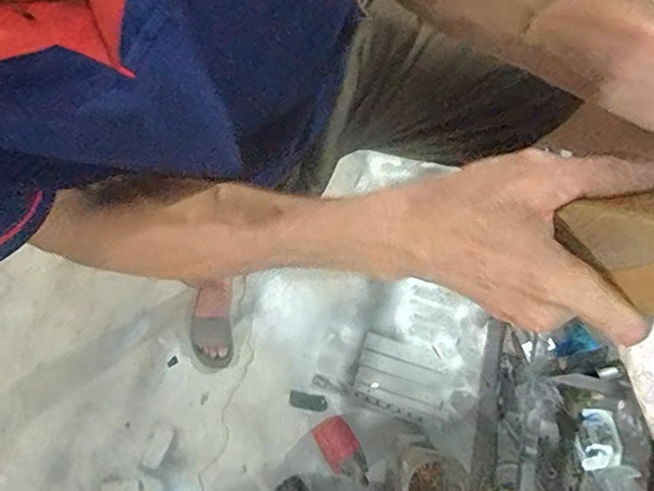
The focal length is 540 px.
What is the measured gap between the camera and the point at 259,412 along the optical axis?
4.537ft

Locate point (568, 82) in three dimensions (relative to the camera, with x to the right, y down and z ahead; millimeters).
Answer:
(134, -91, 306)

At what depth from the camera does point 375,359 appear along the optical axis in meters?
1.46

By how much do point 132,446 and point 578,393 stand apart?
1160 millimetres

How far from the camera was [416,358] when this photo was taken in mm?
1468

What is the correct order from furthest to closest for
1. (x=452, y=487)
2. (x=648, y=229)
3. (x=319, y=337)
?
(x=319, y=337)
(x=452, y=487)
(x=648, y=229)

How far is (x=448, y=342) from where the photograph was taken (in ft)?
4.90

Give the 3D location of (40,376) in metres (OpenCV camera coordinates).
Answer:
(-0.726, 0.331, 1.331)

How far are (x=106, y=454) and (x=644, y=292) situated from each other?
135.3 cm

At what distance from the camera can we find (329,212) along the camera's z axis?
0.31 metres

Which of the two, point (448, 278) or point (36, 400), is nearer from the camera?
point (448, 278)

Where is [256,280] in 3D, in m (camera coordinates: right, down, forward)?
(-0.195, 0.096, 1.473)

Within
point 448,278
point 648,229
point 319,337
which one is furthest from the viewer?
point 319,337

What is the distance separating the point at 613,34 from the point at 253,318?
1254mm

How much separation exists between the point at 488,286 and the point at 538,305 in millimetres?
27

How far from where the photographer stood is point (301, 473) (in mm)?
1345

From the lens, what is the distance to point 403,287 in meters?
1.52

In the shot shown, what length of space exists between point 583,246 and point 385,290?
4.161ft

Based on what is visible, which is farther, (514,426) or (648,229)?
(514,426)

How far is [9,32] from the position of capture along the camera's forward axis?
0.18 metres

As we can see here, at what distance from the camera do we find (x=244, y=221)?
333 millimetres

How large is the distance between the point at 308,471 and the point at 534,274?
1.23 metres
